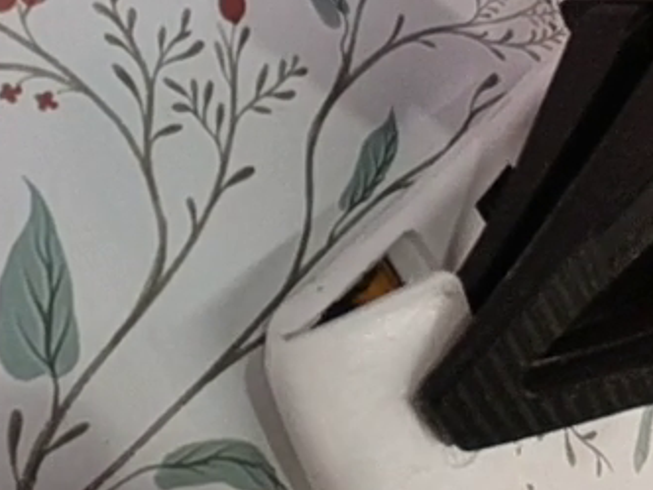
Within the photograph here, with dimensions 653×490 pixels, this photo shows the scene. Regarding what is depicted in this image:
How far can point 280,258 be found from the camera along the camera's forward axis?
126mm

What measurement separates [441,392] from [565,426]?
0.073ft

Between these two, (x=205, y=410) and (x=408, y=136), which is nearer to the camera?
(x=205, y=410)

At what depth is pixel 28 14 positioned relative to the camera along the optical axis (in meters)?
0.107

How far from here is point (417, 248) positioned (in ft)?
0.405

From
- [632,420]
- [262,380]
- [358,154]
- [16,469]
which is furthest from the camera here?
[632,420]

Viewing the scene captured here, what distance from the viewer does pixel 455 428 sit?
0.335 ft

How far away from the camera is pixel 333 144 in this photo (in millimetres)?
139

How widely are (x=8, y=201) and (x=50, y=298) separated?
0.057ft

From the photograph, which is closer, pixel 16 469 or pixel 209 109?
pixel 16 469

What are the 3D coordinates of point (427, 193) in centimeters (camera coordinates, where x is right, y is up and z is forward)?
(2.0, 1.0, 13.0)

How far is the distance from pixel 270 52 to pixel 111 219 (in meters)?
0.051

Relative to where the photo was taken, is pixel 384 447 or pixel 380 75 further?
pixel 380 75

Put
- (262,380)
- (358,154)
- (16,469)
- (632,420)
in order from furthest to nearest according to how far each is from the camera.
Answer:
(632,420), (358,154), (262,380), (16,469)

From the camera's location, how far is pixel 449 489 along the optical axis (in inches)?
4.81

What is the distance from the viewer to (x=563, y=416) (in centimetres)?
10.1

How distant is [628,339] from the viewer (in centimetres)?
10.5

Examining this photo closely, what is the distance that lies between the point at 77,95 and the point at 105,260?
1.18 inches

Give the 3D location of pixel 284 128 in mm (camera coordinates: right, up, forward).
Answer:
(-8, 23, 133)

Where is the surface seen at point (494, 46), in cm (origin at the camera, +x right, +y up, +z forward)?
(4.8, 5.5, 17.8)

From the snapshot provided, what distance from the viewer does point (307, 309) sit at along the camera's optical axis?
113 mm

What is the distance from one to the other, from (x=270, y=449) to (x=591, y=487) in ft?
0.328

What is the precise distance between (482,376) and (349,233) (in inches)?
1.90
